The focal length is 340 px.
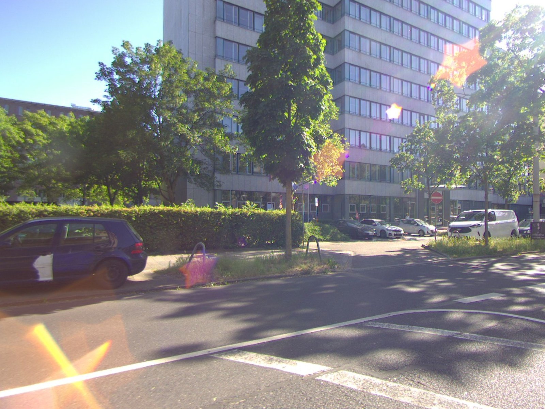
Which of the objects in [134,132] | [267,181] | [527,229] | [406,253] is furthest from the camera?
[267,181]

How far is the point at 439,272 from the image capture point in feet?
27.8

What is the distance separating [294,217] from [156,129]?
12545 millimetres

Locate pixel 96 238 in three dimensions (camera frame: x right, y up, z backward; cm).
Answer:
(-362, -67, -698)

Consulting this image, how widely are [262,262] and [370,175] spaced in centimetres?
3451

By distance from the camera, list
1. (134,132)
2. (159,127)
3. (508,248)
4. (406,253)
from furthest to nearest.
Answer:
(159,127)
(134,132)
(508,248)
(406,253)

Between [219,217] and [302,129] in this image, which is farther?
[219,217]

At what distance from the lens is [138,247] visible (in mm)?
7572

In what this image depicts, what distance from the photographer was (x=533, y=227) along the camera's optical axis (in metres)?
17.5

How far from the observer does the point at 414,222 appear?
99.7ft

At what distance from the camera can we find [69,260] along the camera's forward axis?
6.70 meters

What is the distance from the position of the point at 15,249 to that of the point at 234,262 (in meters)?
4.66

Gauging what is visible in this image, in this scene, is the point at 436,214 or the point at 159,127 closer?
the point at 159,127

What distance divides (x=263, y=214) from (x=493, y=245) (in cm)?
1032

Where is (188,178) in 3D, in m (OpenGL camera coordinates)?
(-7.72, 2.33, -30.92)

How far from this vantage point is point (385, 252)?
1336 centimetres

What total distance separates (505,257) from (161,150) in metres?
23.0

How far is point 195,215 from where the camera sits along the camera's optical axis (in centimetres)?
1279

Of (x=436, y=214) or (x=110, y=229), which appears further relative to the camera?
(x=436, y=214)

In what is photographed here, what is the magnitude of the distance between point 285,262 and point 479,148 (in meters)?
11.4

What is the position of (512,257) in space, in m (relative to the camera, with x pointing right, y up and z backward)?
(8.61, -1.83, -11.82)

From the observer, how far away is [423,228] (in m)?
29.5

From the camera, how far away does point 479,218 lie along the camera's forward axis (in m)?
18.2
